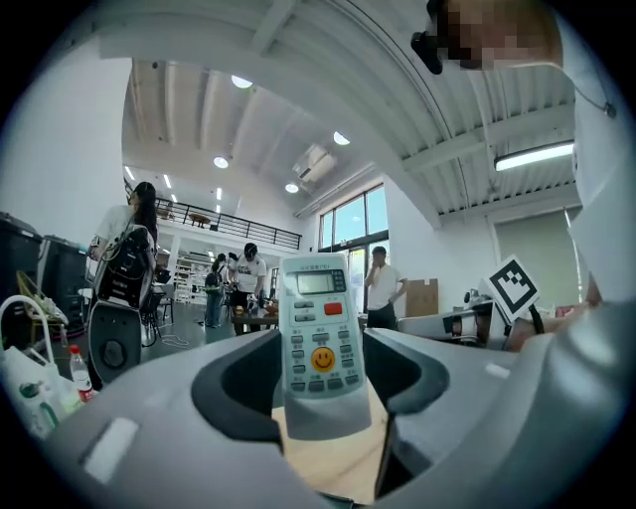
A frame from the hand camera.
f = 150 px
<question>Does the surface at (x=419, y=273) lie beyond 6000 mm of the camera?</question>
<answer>no</answer>
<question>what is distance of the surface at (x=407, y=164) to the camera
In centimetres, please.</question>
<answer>149.6 cm</answer>
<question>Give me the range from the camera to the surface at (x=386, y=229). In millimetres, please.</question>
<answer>4006 mm</answer>
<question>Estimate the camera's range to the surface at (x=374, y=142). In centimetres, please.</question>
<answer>124.7 cm</answer>
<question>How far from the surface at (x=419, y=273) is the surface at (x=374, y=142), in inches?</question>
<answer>108.7 in</answer>
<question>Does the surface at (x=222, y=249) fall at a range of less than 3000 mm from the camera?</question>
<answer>no</answer>
